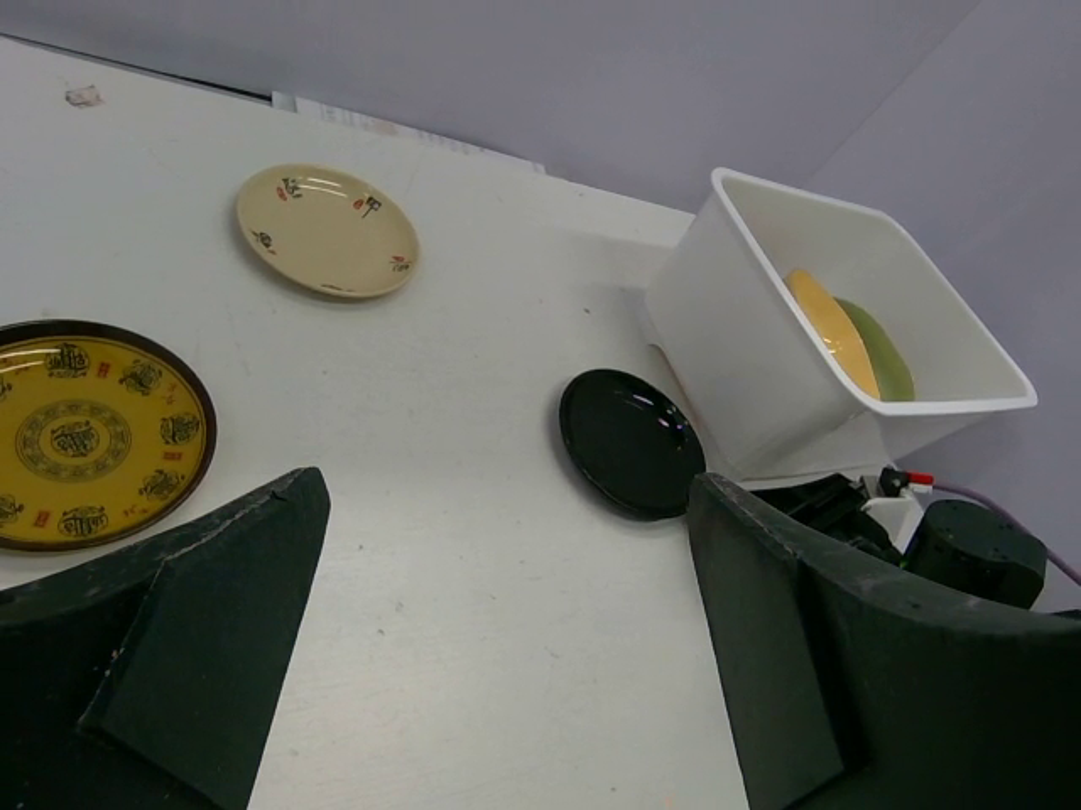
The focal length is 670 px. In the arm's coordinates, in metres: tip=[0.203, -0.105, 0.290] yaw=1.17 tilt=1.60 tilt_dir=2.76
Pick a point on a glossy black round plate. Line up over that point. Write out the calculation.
Glossy black round plate: pixel (635, 448)
Going straight down, the gripper lands at: (262, 757)
Gap right in the image ≈ 0.244 m
Gap up in the image ≈ 0.274 m
Image right, in the arm's axes = (cos(yaw), sin(yaw)) = (cos(1.17), sin(1.17)) = (0.390, 0.921)
Image up, in the arm's axes = (-sin(yaw), cos(yaw)) = (-0.921, 0.390)
Move = gap right × image right + gap up × image up = 0.244 × (0.390, 0.921) + 0.274 × (-0.921, 0.390) = (-0.157, 0.332) m
Target = tip + move = (0.203, -0.105) + (-0.157, 0.332) = (0.046, 0.227) m
Length of the move = √((-0.157)² + 0.332²) = 0.367 m
Lined up before moving (within 0.02 m)? 0.367 ≥ 0.02, so no
